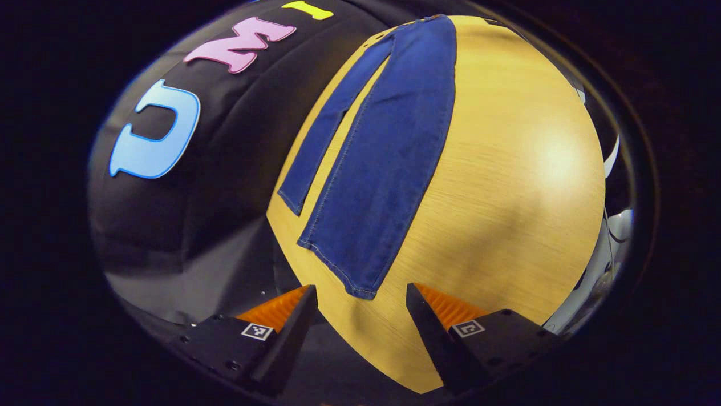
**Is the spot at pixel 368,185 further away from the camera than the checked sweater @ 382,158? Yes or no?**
not in the image

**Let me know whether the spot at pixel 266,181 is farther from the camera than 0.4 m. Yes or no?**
yes

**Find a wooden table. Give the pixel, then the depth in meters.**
509,168, 0.12 m

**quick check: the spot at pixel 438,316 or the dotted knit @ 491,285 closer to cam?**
not in this picture

